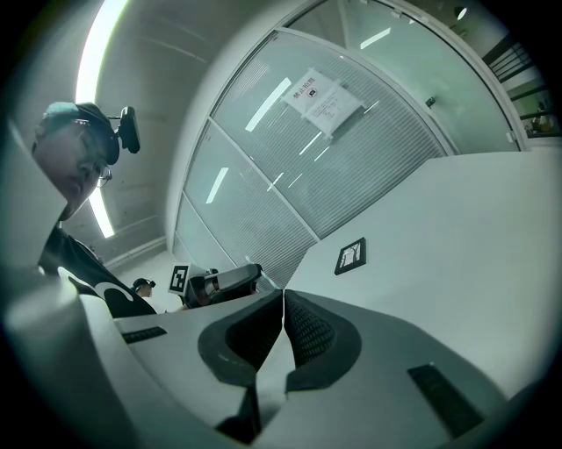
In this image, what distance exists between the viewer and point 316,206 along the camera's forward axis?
95.1 centimetres

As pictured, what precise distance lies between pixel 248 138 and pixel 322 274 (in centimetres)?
113.2

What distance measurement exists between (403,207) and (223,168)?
55.34 inches

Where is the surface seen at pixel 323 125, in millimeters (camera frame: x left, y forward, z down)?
(-266, 731, -638)

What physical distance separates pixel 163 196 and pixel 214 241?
159.1cm

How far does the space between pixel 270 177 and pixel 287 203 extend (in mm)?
257

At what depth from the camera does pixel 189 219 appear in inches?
70.00

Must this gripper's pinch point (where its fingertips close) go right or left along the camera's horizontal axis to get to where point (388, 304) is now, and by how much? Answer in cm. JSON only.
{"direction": "right", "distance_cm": 21.0}

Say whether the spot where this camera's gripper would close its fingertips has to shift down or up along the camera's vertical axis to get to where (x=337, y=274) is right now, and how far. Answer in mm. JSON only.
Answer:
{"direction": "down", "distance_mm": 120}

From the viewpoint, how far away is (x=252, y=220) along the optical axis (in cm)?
124.7

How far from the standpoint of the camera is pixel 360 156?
0.722 metres

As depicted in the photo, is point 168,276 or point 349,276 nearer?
point 349,276

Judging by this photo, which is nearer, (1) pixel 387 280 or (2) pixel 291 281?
(1) pixel 387 280

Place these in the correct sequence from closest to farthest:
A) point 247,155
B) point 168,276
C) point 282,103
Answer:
point 282,103, point 247,155, point 168,276

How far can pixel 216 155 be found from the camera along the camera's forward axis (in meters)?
1.188

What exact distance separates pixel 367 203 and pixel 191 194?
6.422 ft

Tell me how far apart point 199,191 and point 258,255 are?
1.072 metres

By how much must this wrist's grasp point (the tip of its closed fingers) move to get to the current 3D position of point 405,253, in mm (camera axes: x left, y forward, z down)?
(-312, 151, 20)

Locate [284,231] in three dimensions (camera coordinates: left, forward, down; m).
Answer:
(-0.020, 1.130, 0.064)

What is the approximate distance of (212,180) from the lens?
1316 mm

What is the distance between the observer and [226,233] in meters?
1.477

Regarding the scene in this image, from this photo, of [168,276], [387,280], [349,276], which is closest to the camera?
[387,280]

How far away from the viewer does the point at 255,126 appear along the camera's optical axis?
0.935m

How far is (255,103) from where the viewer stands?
861 millimetres

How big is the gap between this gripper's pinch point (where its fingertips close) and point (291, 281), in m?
0.650

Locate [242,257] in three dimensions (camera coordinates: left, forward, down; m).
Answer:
(0.464, 1.489, 0.395)

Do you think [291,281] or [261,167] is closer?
[291,281]
